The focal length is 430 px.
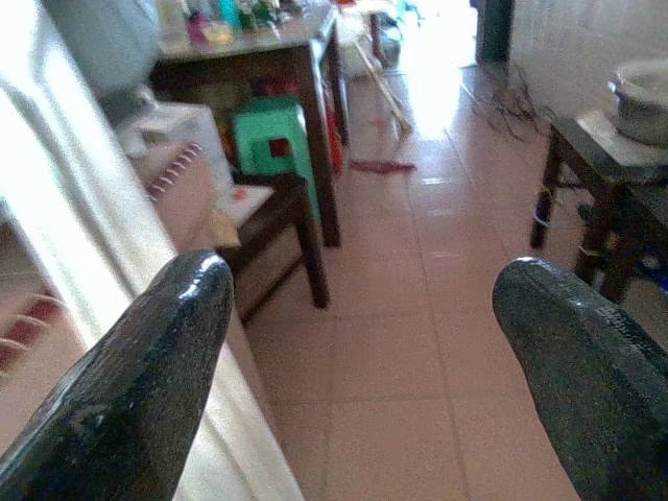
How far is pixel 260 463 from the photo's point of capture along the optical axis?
17.97 inches

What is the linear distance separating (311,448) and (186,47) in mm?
1018

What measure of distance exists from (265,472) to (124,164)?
0.35m

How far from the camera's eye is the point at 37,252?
0.26m

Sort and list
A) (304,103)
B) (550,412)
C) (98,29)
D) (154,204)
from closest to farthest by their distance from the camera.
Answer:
(550,412) → (98,29) → (154,204) → (304,103)

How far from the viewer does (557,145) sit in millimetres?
1034

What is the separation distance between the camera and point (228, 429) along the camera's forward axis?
1.338ft

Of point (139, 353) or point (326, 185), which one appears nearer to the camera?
point (139, 353)

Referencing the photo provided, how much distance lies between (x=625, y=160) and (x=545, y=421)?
981 millimetres

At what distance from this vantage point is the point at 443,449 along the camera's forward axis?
831mm

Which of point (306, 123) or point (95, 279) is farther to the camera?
point (306, 123)

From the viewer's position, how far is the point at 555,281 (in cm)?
8.4

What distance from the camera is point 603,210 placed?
83.8cm

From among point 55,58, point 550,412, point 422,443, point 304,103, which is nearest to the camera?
point 550,412

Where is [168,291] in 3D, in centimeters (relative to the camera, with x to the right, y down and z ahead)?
(-3.1, 0.8, 7.8)

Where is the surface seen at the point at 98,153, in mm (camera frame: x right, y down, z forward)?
(-159, -64, 282)

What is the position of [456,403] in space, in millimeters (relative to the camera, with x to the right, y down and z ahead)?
(252, 323, 896)

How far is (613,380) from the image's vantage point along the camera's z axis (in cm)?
6.5

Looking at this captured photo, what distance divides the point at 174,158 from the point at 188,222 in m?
0.08

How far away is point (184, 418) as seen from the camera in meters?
0.07

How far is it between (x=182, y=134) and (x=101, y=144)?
598 mm

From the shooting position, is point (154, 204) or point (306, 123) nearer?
point (154, 204)
